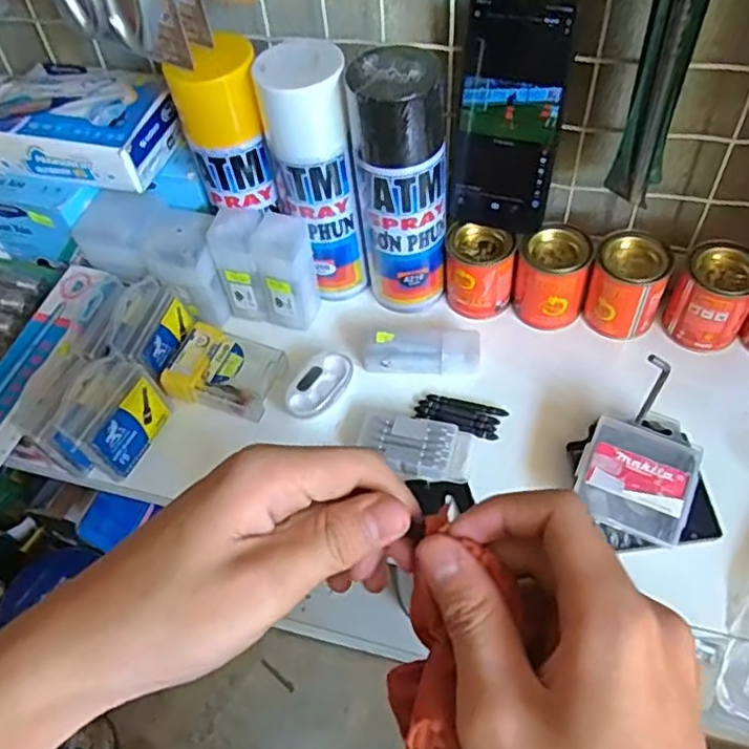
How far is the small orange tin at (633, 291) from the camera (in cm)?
52.2
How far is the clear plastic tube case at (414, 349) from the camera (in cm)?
52.5
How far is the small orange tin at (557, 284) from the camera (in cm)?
53.3
